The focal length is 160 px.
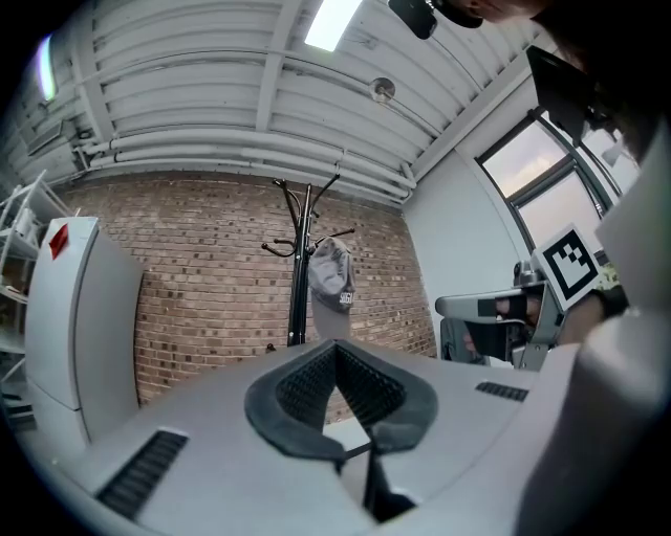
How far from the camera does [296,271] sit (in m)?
0.506

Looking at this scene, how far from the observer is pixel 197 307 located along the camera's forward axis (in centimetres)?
83.1

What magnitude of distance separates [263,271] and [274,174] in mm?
1040

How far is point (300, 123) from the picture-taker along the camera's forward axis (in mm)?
1229

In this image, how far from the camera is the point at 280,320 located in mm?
1039

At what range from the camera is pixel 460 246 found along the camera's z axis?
146.2cm

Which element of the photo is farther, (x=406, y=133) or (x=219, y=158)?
(x=406, y=133)

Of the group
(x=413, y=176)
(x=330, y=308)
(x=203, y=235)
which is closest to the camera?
(x=330, y=308)

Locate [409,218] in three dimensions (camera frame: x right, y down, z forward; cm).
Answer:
(105.5, -71.2, 211.4)

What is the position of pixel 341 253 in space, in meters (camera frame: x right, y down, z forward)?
(0.013, -0.035, 0.403)

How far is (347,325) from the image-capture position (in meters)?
0.392

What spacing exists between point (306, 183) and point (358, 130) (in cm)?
82.8

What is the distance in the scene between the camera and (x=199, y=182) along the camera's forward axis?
108.8cm

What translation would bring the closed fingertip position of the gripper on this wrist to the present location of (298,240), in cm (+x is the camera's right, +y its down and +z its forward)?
(-14.0, -14.8, 42.6)

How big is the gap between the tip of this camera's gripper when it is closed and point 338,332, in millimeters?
275

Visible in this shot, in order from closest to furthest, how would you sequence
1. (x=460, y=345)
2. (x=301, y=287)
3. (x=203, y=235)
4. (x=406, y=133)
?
(x=301, y=287) → (x=203, y=235) → (x=460, y=345) → (x=406, y=133)

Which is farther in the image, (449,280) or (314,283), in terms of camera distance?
(449,280)

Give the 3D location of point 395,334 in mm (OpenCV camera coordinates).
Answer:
(569, 646, 1397)

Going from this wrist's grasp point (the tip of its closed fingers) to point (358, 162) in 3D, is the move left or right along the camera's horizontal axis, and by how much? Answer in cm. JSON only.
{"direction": "right", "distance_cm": 20.6}

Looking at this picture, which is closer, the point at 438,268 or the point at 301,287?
the point at 301,287

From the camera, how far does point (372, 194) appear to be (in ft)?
6.354

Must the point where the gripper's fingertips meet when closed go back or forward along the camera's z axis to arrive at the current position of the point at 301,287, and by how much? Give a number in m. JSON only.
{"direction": "forward", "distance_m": 0.376}

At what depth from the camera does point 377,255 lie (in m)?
1.659

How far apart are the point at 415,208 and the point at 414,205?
53mm

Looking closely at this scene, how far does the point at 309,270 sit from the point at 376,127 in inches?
74.86

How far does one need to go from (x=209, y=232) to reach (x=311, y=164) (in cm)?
109.2

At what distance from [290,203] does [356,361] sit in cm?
50.8
